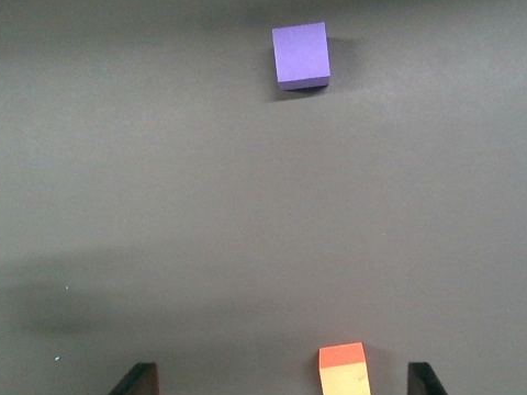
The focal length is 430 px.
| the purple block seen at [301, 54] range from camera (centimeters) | 48.8 |
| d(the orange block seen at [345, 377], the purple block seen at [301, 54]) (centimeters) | 40.3 |
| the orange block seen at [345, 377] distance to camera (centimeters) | 54.9 |
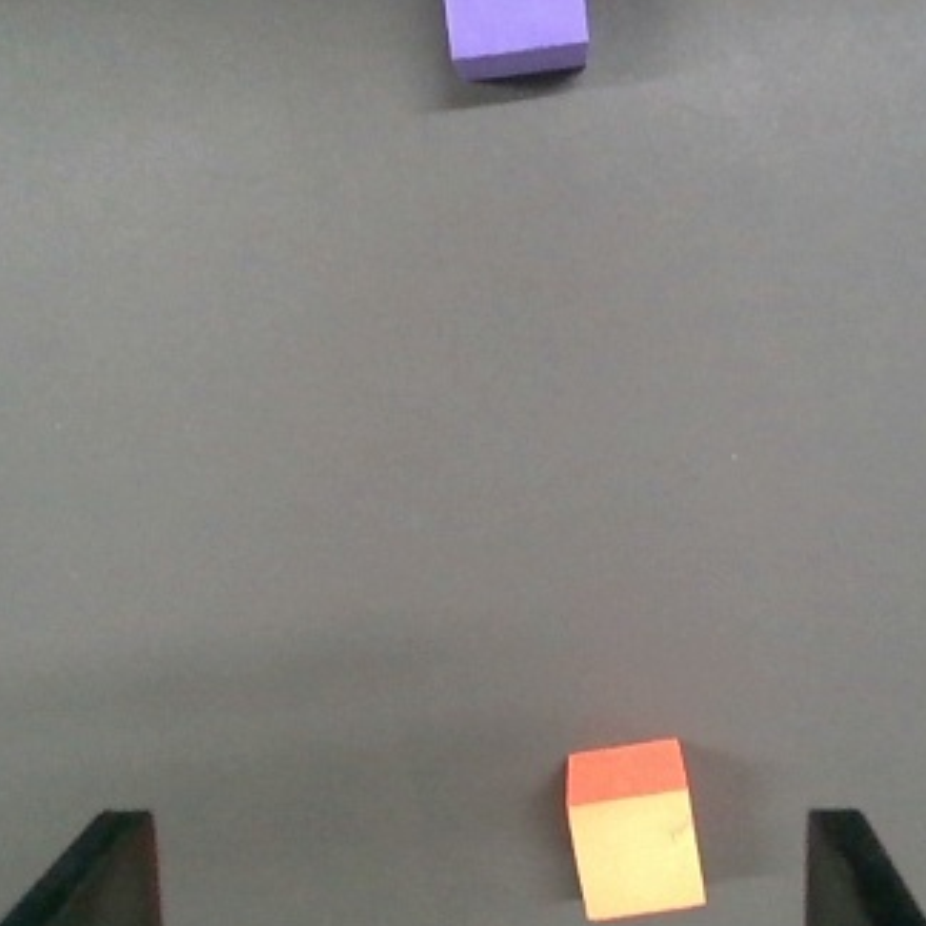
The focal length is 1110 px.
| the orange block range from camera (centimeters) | 55.0 |
